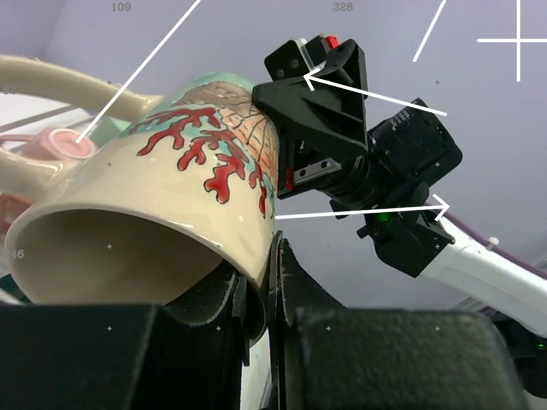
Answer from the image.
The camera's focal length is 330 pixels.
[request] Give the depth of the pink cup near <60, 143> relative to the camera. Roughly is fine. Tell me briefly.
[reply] 36cm.
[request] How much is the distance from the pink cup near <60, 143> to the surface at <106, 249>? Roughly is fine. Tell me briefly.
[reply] About 28cm, straight-line.
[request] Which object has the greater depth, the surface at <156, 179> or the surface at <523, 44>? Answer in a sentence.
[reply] The surface at <523, 44> is deeper.
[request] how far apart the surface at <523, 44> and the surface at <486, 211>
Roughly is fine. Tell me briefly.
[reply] Around 30cm.
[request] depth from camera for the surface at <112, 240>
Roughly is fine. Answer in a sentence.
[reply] Its depth is about 15cm.
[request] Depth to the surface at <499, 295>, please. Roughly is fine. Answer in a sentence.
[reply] That's 36cm.
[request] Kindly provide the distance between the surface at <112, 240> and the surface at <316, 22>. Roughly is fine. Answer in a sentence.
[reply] I get 57cm.
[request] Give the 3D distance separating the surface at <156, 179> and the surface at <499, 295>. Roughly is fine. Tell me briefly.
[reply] About 39cm apart.
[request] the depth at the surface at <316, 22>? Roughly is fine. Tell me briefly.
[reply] Somewhere near 58cm.
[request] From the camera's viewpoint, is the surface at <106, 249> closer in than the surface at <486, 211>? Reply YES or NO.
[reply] YES
